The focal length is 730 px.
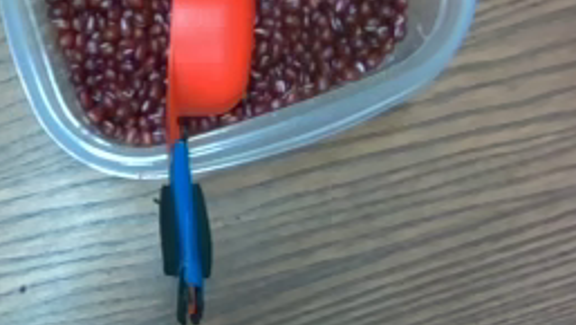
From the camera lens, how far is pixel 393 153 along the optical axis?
33.3cm

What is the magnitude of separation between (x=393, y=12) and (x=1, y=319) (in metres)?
0.20

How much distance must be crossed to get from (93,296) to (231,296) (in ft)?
0.20

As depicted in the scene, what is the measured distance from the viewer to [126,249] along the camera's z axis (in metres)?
0.31

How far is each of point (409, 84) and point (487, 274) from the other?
0.11 m

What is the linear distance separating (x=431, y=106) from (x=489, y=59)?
0.108 ft

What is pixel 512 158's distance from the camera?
13.43 inches

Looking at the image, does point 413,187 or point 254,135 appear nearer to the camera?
point 254,135

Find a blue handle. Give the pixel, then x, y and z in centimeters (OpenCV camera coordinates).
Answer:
[182,220], at (-2.8, 1.6, 19.6)

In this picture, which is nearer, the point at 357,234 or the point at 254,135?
the point at 254,135

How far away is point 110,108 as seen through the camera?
0.908ft

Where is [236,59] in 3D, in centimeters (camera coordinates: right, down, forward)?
(-1.8, -3.6, 25.5)

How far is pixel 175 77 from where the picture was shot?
249 mm

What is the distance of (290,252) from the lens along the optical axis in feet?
1.06

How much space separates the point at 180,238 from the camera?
0.19m

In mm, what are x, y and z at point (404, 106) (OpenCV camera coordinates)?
(48, -25, 335)

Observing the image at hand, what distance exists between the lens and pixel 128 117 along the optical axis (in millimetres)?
278

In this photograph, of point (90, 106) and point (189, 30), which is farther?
point (90, 106)
